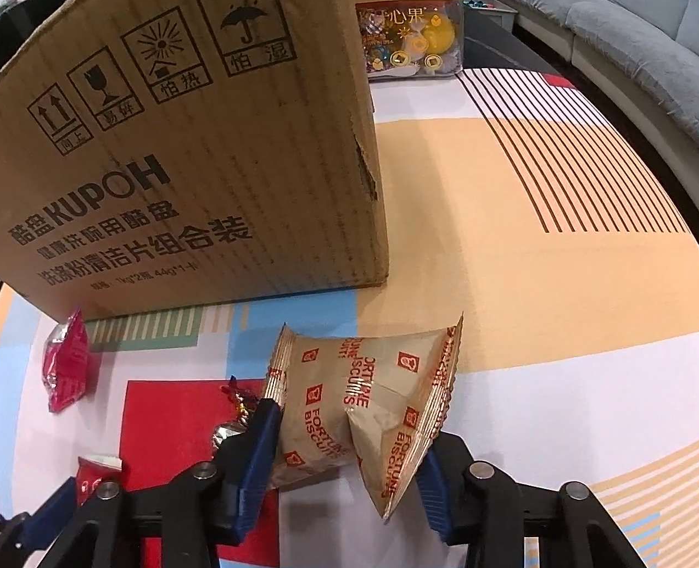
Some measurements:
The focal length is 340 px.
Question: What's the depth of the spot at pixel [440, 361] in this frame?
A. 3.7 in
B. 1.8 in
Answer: A

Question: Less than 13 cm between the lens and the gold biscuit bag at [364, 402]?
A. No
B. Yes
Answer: B

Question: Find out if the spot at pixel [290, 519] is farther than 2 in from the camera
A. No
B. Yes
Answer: B

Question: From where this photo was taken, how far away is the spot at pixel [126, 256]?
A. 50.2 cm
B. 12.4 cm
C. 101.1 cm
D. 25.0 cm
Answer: B

